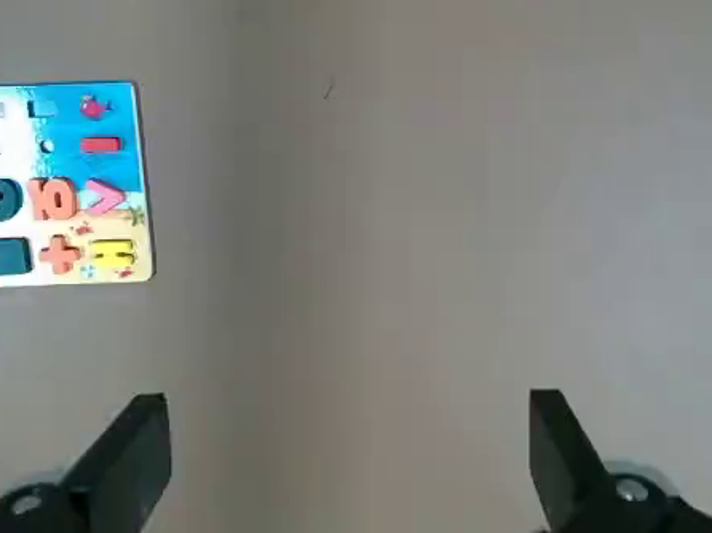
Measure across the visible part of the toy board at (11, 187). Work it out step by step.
Real size ~ 17.8 cm
Edge pixels: (8, 87), (14, 285)
Size in pixels = sqrt((14 - 8)**2 + (285 - 87)**2) = 198 px
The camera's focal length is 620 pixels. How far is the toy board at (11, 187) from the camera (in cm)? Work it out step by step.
Distance from the camera = focal length * real size / size in pixels = 620 * 17.8 / 198 = 55.7 cm
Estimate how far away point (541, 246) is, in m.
0.551
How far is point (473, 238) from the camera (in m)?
0.550
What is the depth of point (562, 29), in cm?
51.9
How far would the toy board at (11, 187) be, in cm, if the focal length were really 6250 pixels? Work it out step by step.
Distance from the camera = focal length * real size / size in pixels = 6250 * 17.8 / 198 = 561.9 cm
